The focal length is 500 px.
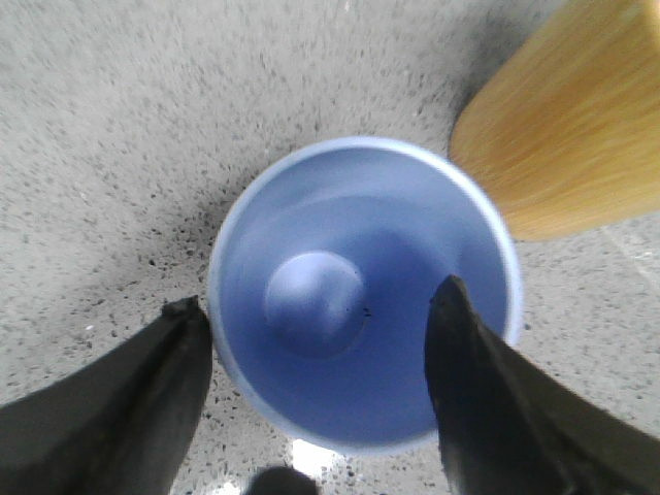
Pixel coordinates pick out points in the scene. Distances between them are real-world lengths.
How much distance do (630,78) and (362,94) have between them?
0.451ft

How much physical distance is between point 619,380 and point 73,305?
250mm

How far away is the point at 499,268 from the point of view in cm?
13.1

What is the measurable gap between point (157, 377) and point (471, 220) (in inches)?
3.44

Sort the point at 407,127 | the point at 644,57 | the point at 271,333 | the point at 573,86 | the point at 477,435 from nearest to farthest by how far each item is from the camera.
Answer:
the point at 477,435
the point at 644,57
the point at 573,86
the point at 271,333
the point at 407,127

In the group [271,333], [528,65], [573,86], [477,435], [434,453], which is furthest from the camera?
[434,453]

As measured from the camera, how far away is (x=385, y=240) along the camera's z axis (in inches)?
7.10

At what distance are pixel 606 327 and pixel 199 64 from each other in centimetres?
23.2

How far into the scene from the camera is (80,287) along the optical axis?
22.1cm

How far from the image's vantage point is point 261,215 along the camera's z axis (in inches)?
5.72

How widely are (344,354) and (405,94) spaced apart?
13.0cm

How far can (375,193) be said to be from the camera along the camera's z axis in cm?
15.7

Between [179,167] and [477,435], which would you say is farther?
[179,167]

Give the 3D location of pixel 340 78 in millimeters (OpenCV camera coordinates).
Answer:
(5, -72, 249)

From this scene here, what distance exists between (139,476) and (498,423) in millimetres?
59

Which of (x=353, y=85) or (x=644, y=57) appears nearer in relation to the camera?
(x=644, y=57)

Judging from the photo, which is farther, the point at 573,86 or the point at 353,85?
the point at 353,85

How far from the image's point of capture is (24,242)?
221mm

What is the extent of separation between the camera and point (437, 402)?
0.113 meters

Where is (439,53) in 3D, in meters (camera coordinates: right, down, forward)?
(0.055, -0.086, 0.256)

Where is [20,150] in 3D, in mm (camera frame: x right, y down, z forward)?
(-139, -33, 228)

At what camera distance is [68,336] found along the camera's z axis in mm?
217

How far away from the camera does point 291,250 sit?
0.658 feet
